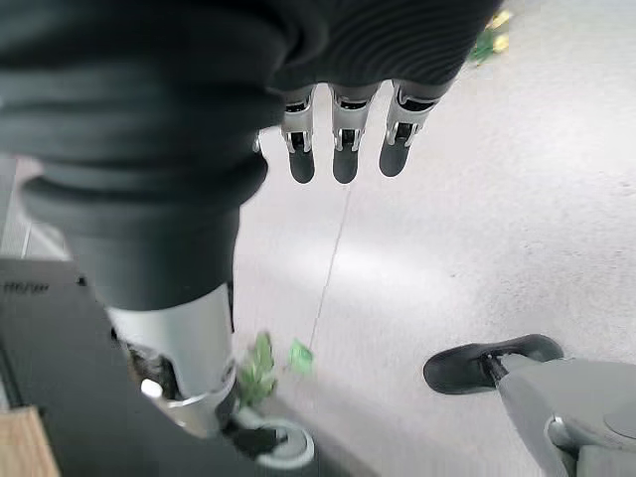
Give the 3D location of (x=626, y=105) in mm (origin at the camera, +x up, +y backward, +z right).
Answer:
(212, -440, 462)

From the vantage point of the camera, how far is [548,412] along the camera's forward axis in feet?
0.828

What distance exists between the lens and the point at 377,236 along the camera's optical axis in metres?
0.684

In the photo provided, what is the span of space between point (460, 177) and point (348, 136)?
496 mm

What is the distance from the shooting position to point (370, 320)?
0.665m

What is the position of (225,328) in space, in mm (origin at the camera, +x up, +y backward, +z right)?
(-18, -77, -19)

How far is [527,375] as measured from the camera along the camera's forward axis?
30.9cm

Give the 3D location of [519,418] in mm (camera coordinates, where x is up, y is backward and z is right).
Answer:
(-153, -292, 200)

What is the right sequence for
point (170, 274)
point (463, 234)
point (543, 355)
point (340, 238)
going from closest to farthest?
point (170, 274), point (543, 355), point (463, 234), point (340, 238)

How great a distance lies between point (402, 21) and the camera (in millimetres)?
71

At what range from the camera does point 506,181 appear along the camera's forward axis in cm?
53.3

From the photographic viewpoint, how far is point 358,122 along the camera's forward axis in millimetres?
159

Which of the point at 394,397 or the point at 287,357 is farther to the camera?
the point at 287,357

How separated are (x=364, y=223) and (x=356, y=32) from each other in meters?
0.656

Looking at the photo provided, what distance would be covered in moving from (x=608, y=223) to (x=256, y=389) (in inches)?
32.20

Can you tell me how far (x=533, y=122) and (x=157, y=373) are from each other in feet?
2.144

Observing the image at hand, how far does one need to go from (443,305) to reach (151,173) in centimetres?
59.8

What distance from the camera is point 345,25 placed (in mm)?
70

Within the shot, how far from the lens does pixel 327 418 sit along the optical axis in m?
0.705

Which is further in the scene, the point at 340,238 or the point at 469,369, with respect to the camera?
the point at 340,238

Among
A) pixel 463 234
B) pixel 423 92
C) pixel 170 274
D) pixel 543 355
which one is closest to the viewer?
pixel 170 274

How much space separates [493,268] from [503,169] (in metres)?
0.171

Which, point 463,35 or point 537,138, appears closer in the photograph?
point 463,35
